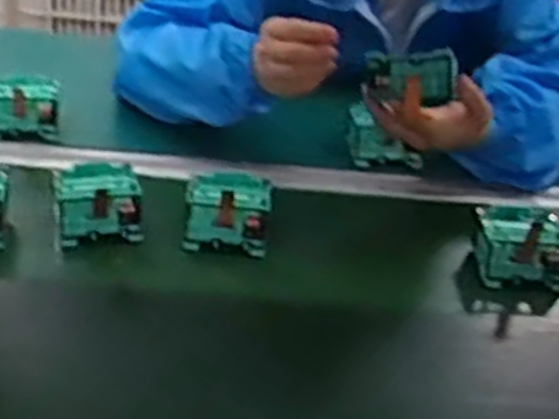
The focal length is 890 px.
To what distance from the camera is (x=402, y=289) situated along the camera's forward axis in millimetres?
765

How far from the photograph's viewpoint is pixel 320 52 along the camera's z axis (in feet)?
2.526

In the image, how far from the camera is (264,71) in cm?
81.0

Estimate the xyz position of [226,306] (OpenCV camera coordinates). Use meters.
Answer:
(-0.043, 0.080, 0.725)

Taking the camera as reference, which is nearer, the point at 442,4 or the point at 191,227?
the point at 191,227

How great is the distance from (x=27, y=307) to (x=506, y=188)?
477 millimetres

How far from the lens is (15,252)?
0.744 m

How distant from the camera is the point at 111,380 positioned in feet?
2.308

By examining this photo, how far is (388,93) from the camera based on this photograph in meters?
0.772

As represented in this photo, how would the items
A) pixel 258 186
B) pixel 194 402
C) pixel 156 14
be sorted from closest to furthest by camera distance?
pixel 194 402 → pixel 258 186 → pixel 156 14

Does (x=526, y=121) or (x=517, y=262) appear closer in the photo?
(x=517, y=262)

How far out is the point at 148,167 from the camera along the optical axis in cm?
85.3

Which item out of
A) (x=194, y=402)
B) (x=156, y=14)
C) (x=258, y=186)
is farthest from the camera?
(x=156, y=14)

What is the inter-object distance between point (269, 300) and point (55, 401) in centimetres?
19.1

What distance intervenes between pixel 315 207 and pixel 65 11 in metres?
0.979

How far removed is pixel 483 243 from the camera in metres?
0.785

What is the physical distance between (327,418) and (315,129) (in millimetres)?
350

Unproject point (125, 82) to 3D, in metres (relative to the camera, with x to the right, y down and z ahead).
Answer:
(-0.162, -0.134, 0.933)

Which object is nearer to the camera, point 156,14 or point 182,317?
point 182,317

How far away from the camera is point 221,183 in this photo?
2.544 ft

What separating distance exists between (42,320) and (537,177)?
1.643 ft

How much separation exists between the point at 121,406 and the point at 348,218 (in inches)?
10.96

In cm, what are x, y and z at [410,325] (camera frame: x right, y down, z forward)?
(10.6, 9.3, 72.3)
